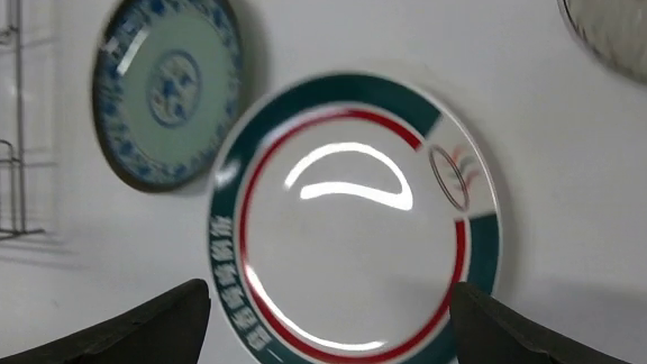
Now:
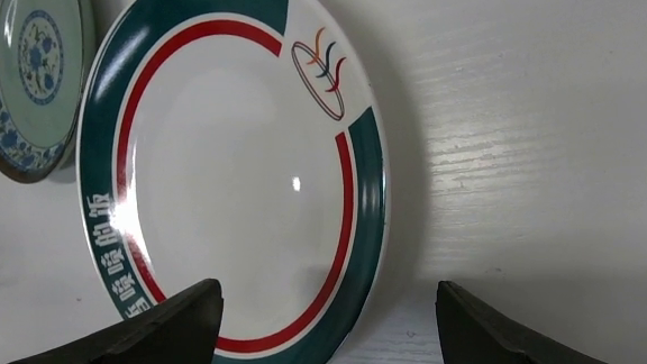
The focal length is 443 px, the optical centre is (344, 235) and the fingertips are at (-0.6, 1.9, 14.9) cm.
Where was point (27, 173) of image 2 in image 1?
[149, 184]
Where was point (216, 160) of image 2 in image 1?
[342, 213]
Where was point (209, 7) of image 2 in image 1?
[363, 99]
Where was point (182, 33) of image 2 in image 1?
[332, 111]
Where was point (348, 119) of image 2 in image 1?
[470, 213]
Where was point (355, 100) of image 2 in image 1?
[481, 204]
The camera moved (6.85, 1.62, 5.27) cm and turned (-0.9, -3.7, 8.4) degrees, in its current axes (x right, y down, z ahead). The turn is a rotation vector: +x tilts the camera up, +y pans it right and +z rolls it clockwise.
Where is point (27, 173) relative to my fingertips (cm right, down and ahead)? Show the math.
Match in image 1: (149, 184)
Lens distortion: small
Corrected for the turn = (149, 184) rotated by (0.9, 3.7, -8.4) degrees = (176, 205)
Shift in x = 176 - 27 = 149 px
Pixels from centre = 176 - 344 = -168 px
Depth = (focal length · move right - pixels from centre · move ahead) / shift = (443 · 6.85 - (-168) · 5.27) / 149 = (3034.55 - (-885.36)) / 149 = 3919.91 / 149 = 26.3 cm
Right of the camera ≈ -19.1 cm
Down from the camera ≈ -3.7 cm
Offset = (right, down, depth) - fingertips = (-19.1, -3.7, 26.3) - (-0.6, 1.9, 14.9) = (-18.5, -5.6, 11.4) cm
If I closed now, would that point be between the fingertips? no
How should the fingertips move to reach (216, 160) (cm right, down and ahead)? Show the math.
Match in image 1: (342, 213)
Lens distortion: small
Corrected for the turn = (342, 213) rotated by (0.9, 3.7, -8.4) degrees = (367, 204)
Shift in x = 367 - 216 = 151 px
Pixels from centre = 367 - 344 = 23 px
Depth = (focal length · move right - pixels from centre · move ahead) / shift = (443 · 6.85 - 23 · 5.27) / 151 = (3034.55 - 121.21) / 151 = 2913.34 / 151 = 19.3 cm
Right of the camera = (x - centre x) · depth / focal length = (216 - 344) · 19.3 / 443 = -5.6 cm
Down from the camera = (y - centre y) · depth / focal length = (160 - 235) · 19.3 / 443 = -3.3 cm
Offset = (right, down, depth) - fingertips = (-5.6, -3.3, 19.3) - (-0.6, 1.9, 14.9) = (-5.0, -5.2, 4.4) cm
If I closed now, would that point be between the fingertips? no
